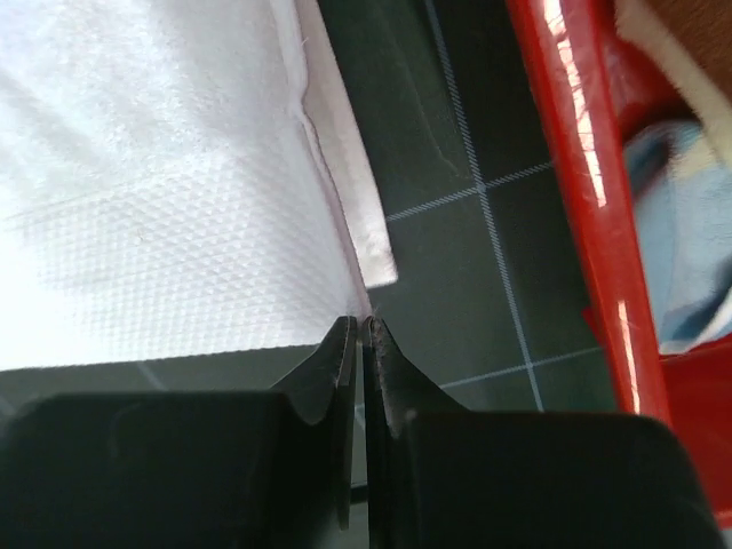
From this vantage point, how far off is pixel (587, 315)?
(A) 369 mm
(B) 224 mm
(B)
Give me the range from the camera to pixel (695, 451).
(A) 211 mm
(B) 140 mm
(A)
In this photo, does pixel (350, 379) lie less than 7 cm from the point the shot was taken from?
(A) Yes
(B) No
(B)
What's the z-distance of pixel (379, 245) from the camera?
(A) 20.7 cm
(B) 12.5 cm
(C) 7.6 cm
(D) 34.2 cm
(A)
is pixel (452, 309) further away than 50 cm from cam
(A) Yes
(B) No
(B)
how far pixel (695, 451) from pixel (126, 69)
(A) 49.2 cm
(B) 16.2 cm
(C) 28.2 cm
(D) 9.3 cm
(C)
